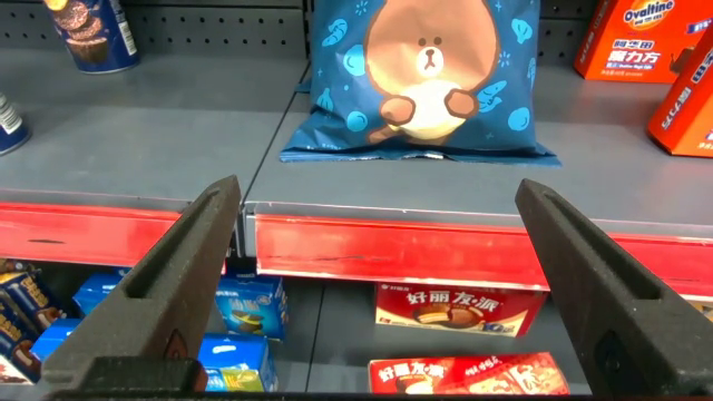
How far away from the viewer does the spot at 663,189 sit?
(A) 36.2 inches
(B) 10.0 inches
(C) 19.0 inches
(B)

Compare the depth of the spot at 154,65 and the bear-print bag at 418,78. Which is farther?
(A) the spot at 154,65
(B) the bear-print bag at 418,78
(A)

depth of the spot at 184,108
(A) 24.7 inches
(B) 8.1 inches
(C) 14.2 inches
(C)

